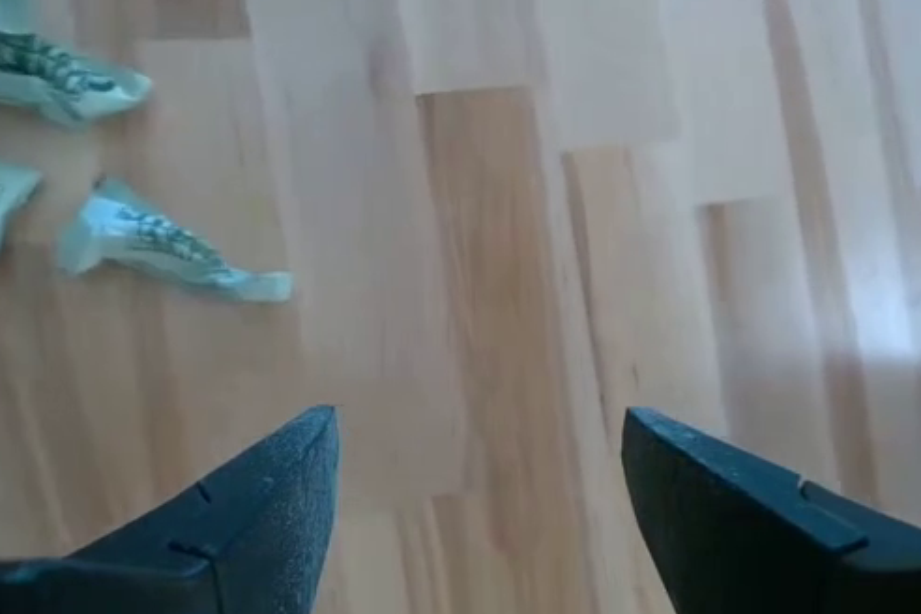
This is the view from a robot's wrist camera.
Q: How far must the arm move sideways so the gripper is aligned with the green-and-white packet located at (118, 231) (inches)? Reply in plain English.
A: The side offset from the fingertips to the green-and-white packet located at (118, 231) works out to 3.3 inches left.
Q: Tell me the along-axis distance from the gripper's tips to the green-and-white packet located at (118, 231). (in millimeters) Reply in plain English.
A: The approach-axis offset between the TCP and the green-and-white packet located at (118, 231) is 47 millimeters.
